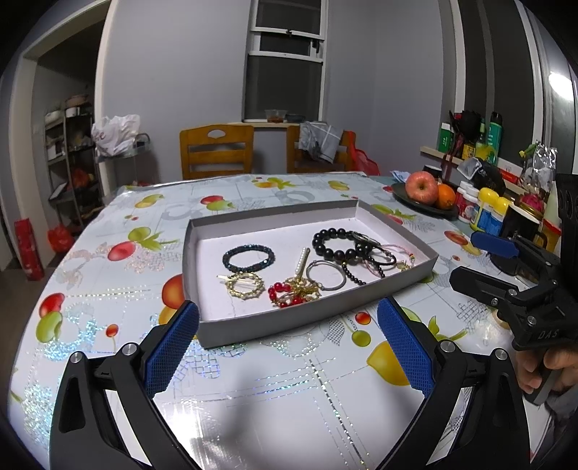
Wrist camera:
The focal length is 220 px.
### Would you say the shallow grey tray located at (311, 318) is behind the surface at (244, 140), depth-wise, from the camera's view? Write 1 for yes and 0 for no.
0

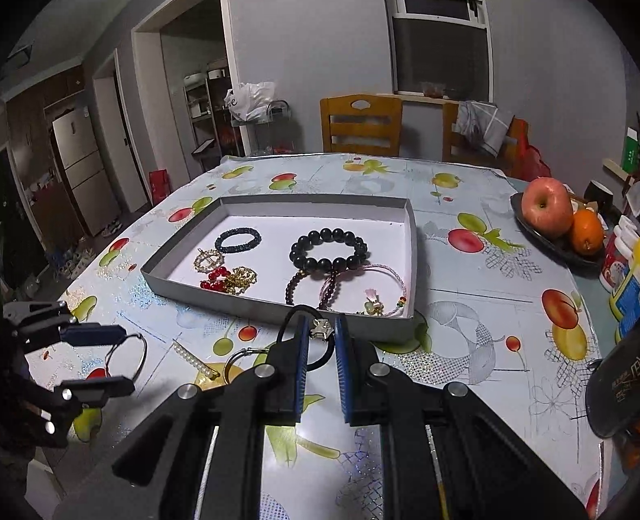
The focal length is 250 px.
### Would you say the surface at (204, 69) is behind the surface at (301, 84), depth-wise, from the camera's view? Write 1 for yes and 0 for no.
1

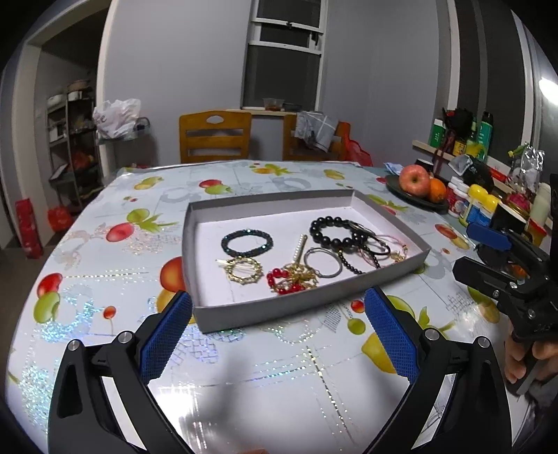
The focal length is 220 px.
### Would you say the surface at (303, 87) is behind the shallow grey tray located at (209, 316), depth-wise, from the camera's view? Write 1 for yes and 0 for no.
1

